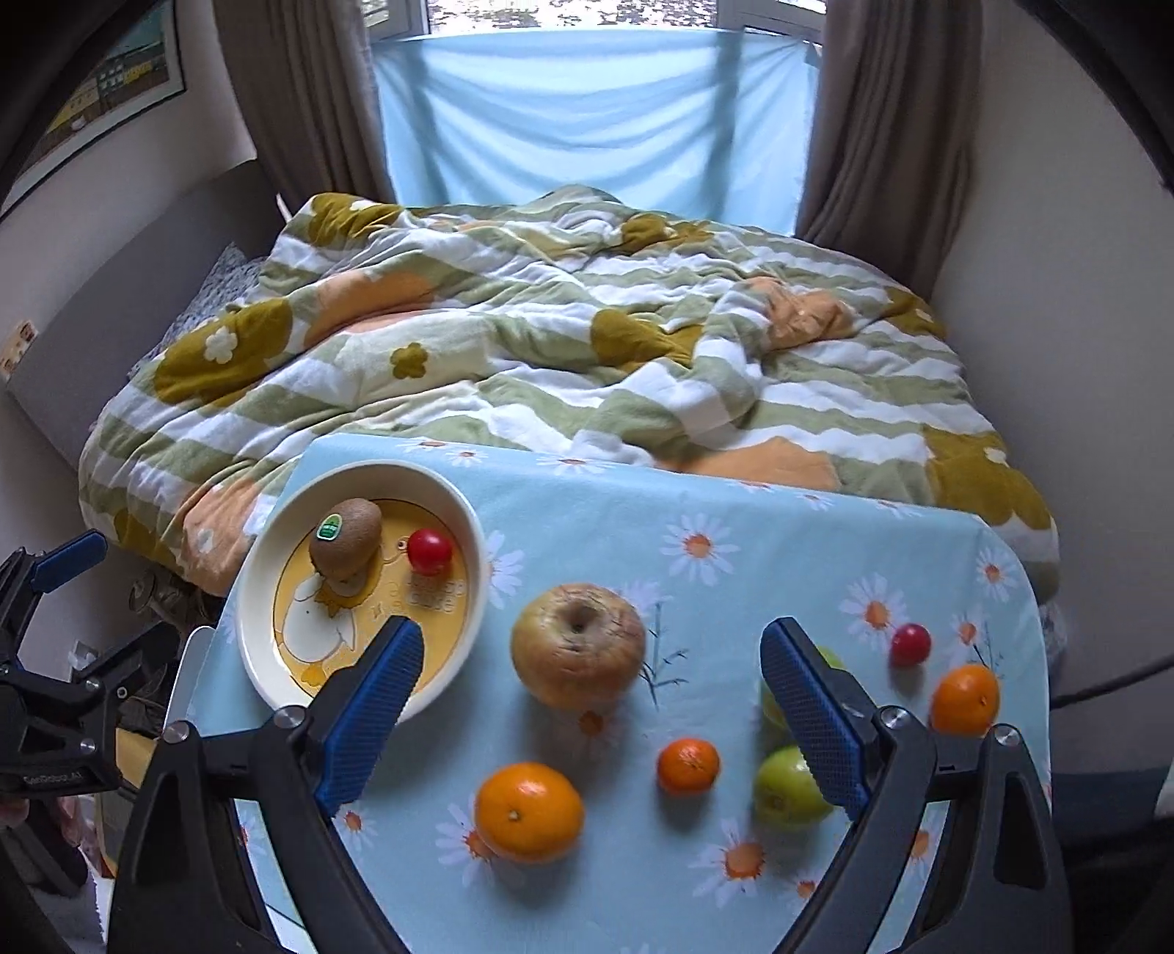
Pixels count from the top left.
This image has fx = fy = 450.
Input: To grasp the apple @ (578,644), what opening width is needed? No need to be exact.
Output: Just about 7 cm.
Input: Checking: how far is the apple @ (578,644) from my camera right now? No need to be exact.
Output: That's 21 cm.
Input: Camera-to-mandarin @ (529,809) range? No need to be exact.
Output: It's 18 cm away.
